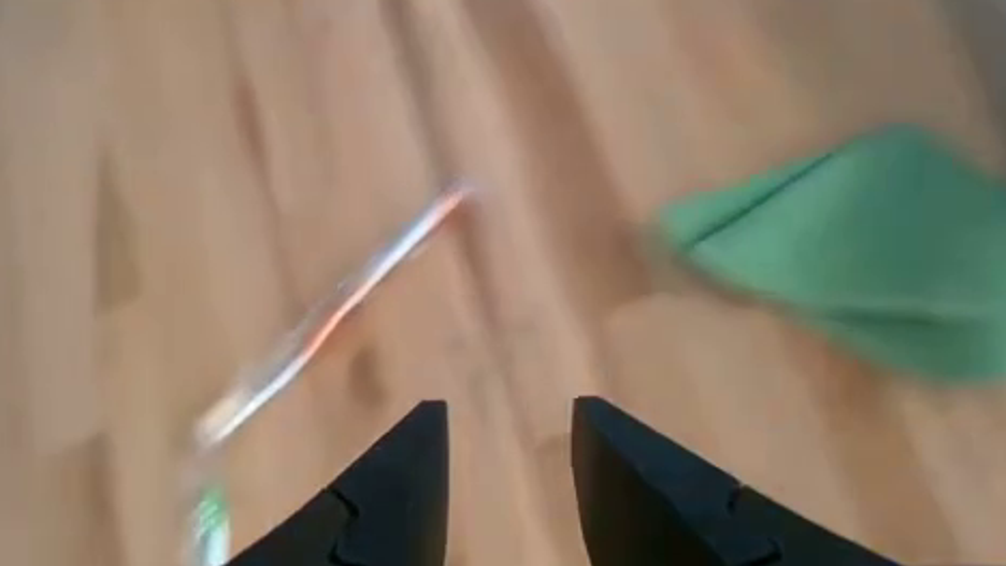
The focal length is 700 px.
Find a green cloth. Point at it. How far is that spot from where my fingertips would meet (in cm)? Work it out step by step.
Where the fingertips would meet: at (522, 420), depth: about 10.9 cm
Green cloth: at (893, 274), depth: about 30.0 cm
Forward = object depth - fingertip depth = 30.0 - 10.9 = 19.1 cm
Right of the fingertips: about 17.9 cm
Down from the fingertips: about -3.1 cm
Straight-line distance = sqrt(forward^2 + right^2 + down^2) = sqrt(19.1^2 + 17.9^2 + (-3.1)^2) = 26.4 cm
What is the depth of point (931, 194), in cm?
30.4
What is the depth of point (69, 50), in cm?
46.3
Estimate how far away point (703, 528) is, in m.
0.07
